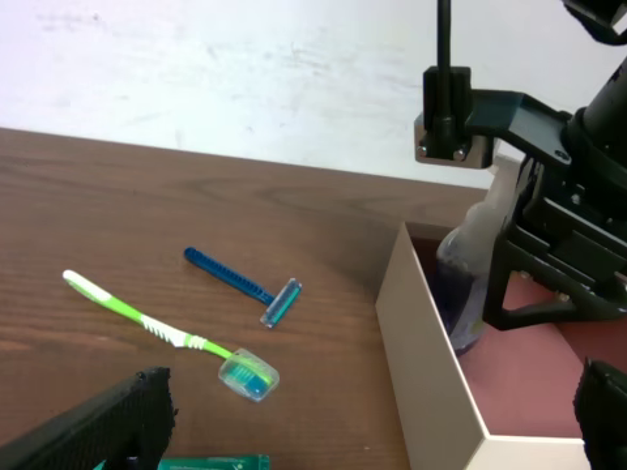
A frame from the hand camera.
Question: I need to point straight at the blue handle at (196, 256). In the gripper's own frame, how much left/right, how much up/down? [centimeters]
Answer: 15.3 cm left; 11.2 cm down

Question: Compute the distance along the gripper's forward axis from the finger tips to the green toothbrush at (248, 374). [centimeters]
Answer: roughly 14.7 cm

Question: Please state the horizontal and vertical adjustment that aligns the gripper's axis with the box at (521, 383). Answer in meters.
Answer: 0.129 m right; 0.192 m down

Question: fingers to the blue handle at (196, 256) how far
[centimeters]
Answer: roughly 32.4 cm

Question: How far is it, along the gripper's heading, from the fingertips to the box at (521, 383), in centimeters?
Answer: roughly 19.2 cm

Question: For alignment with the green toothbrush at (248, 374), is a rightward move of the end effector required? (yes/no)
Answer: no

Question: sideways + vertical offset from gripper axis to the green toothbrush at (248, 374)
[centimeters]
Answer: 8.0 cm left; 13.9 cm down

